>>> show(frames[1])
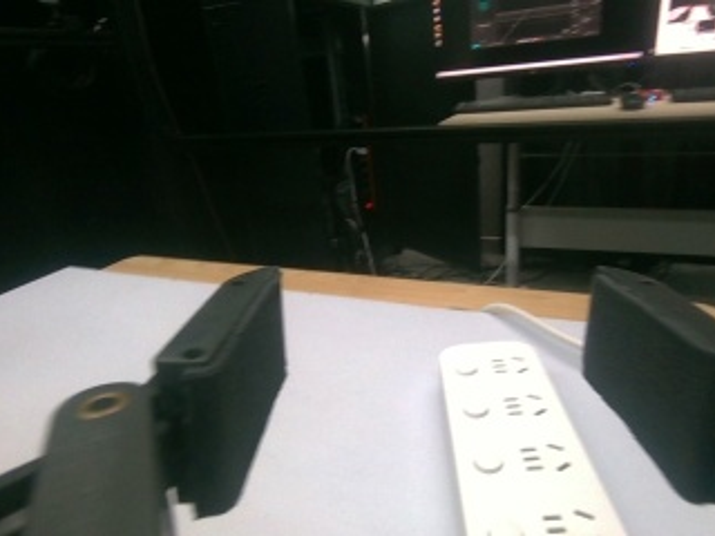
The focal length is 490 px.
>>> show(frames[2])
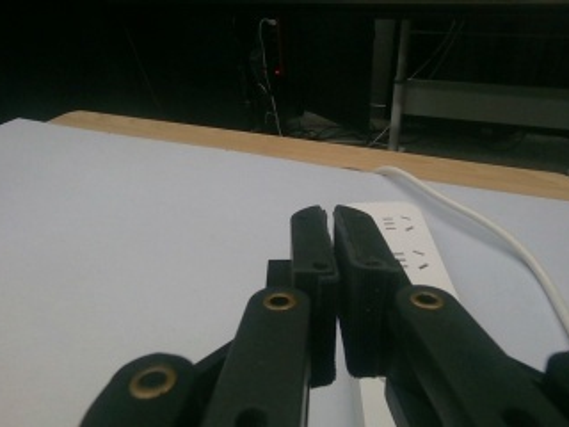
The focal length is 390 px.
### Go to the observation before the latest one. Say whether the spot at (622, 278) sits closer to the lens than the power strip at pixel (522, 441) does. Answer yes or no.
Yes.

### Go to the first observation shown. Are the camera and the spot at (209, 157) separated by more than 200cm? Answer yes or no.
No.

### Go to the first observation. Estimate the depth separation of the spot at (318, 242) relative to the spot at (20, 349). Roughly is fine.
Approximately 134cm.

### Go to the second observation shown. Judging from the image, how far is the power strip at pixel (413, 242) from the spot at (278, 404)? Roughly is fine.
Approximately 25cm.

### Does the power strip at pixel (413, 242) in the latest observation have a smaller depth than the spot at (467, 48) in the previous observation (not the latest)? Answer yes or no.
Yes.

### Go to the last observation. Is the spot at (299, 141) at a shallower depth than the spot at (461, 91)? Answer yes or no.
Yes.

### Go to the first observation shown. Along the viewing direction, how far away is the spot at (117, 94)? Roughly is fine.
Approximately 137cm.

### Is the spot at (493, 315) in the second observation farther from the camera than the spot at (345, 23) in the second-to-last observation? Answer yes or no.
No.

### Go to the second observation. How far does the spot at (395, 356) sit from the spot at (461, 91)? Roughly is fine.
Approximately 173cm.

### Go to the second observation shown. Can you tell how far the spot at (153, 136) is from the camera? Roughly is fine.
Approximately 60cm.

